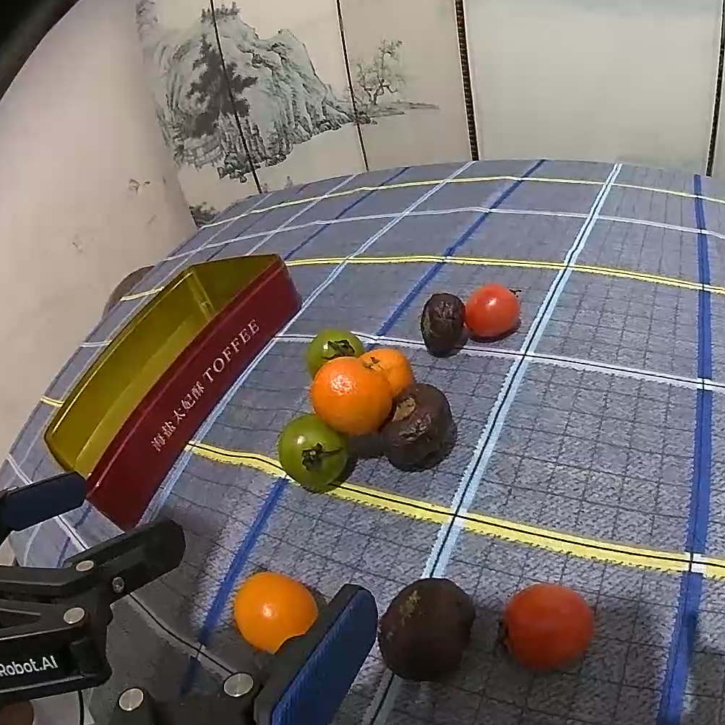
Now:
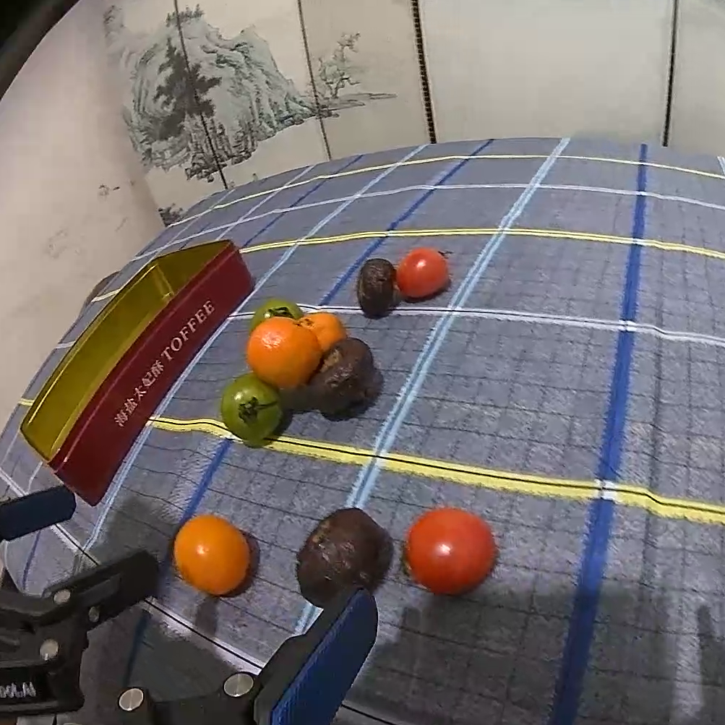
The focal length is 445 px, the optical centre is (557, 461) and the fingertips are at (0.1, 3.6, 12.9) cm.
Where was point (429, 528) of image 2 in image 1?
[529, 606]
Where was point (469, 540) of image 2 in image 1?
[568, 617]
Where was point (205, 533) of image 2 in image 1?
[271, 592]
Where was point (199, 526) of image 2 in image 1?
[263, 583]
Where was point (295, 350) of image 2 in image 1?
[367, 397]
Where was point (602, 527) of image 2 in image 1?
[692, 600]
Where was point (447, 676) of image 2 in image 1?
out of view
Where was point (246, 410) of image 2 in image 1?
[310, 457]
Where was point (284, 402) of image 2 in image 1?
[349, 448]
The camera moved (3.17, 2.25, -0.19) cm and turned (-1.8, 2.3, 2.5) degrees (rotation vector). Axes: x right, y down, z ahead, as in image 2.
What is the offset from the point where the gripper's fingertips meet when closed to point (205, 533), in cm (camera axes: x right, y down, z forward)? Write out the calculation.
In image 1: (271, 592)
Lens distortion: too large to triangulate
Depth ≈ 14.0 cm
Right of the camera ≈ -14.6 cm
Down from the camera ≈ 3.0 cm
Offset = (right, down, depth) - fingertips = (-14.6, 3.0, 14.0) - (0.1, 3.6, 12.9) = (-14.7, -0.6, 1.1) cm
If I closed now, would that point be between the fingertips? no
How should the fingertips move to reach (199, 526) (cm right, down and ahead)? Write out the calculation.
In image 1: (263, 583)
Lens distortion: too large to triangulate
Depth ≈ 14.1 cm
Right of the camera ≈ -15.1 cm
Down from the camera ≈ 2.7 cm
Offset = (right, down, depth) - fingertips = (-15.1, 2.7, 14.1) - (0.1, 3.6, 12.9) = (-15.2, -0.9, 1.2) cm
If I closed now, would that point be between the fingertips? no
